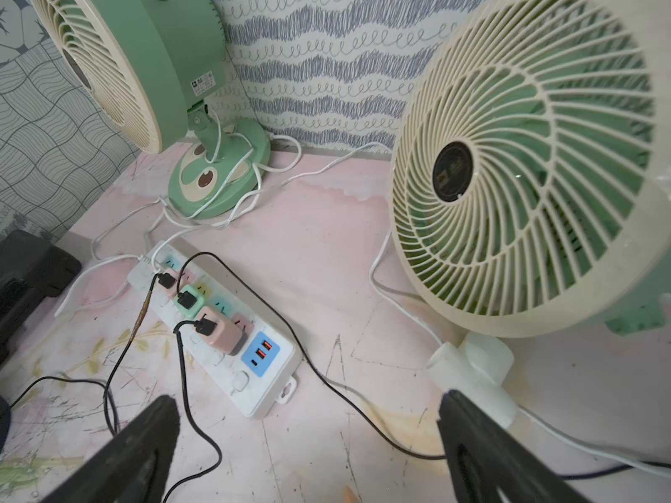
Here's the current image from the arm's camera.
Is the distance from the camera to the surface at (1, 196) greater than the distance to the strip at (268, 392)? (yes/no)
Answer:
Yes
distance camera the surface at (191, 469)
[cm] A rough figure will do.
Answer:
27
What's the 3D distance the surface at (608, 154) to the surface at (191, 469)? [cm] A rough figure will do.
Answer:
39
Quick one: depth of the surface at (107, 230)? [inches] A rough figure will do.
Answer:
20
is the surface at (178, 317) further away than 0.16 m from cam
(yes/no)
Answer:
Yes
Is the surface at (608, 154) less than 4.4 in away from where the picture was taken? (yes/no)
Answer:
No
